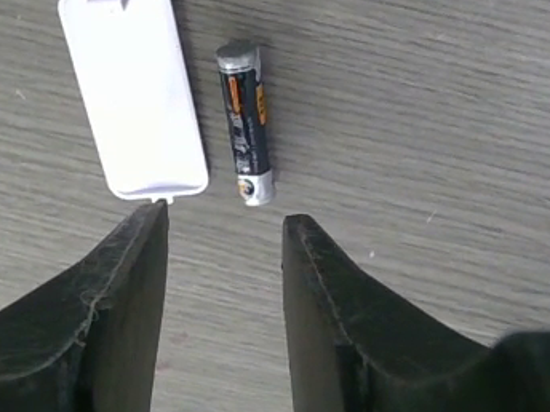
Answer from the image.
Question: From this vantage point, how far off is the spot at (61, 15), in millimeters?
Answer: 158

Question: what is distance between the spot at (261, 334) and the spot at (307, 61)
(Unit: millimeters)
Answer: 93

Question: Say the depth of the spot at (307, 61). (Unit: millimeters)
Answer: 166

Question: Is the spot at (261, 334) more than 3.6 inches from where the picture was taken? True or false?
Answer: True

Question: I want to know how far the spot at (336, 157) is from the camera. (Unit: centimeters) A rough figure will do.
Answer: 18

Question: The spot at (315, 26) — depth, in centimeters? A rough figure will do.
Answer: 16

